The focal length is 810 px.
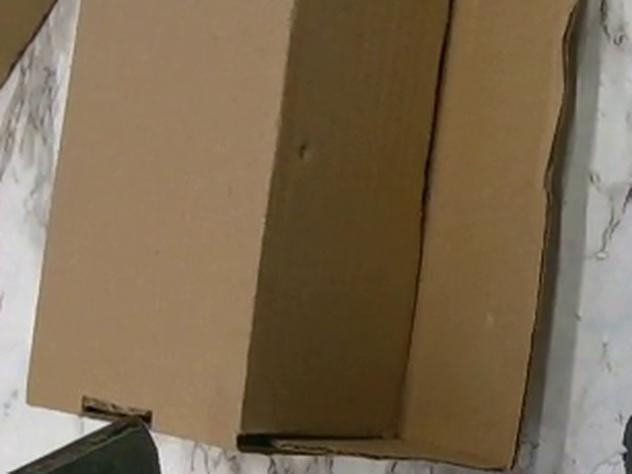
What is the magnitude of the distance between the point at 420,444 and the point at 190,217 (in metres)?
0.076

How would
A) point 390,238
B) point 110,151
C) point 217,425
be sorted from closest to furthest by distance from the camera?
point 217,425 → point 390,238 → point 110,151

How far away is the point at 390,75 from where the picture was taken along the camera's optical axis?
0.199 meters

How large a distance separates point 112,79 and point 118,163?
25mm

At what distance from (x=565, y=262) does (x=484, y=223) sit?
22 millimetres

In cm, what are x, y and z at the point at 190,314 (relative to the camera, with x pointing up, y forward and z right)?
(-1.8, 18.7, -2.8)

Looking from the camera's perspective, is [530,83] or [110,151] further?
[110,151]

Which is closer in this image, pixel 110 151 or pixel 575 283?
pixel 575 283

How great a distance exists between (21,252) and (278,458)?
181 mm

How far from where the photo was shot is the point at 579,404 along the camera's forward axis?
0.172 meters

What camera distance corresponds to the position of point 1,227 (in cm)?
38.0

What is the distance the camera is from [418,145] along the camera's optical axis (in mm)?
203

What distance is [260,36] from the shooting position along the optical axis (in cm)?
18.8

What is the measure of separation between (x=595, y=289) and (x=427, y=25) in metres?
0.079

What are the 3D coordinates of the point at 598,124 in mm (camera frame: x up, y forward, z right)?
(26, 184, 65)

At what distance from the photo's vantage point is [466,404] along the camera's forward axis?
18.5cm

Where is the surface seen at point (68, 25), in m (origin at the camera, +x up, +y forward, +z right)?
(0.088, 0.371, -0.103)

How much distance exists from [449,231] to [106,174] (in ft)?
0.299

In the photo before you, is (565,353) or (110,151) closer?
(565,353)

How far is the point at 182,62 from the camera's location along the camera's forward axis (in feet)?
0.682

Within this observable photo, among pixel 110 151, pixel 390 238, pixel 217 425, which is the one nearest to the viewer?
pixel 217 425

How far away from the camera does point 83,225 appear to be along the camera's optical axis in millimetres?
225

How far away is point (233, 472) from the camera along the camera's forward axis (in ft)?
0.803
